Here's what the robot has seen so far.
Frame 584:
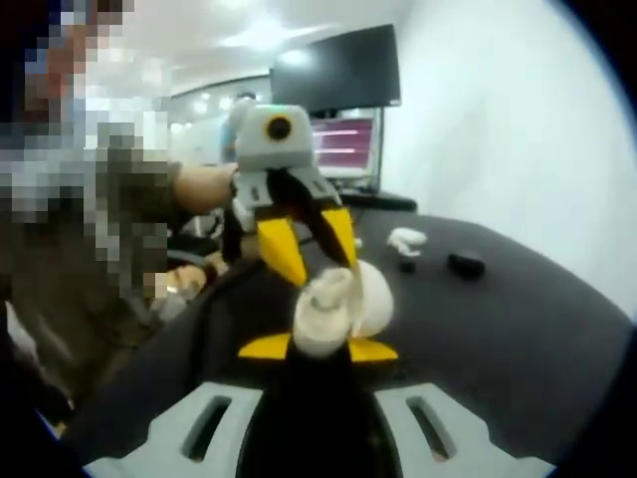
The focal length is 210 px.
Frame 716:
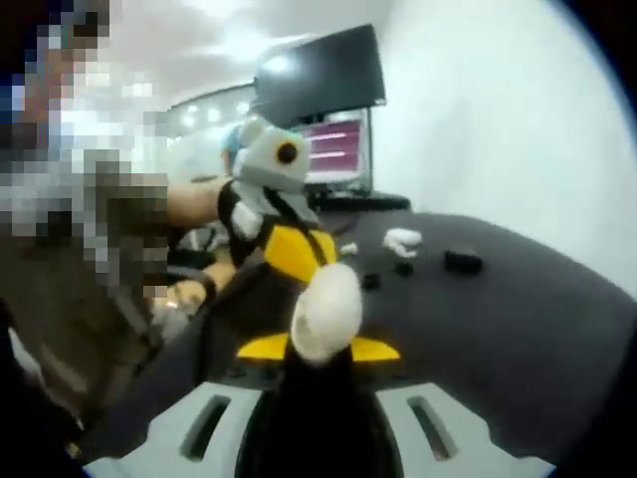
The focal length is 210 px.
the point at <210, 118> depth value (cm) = 246
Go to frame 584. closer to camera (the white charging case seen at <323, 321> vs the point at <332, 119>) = white charging case seen at <323, 321>
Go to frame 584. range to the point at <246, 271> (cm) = 22
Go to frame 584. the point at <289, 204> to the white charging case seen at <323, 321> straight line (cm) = 13
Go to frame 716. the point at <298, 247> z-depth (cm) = 14
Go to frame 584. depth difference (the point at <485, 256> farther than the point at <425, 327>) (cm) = 16
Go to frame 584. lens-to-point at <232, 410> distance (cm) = 5
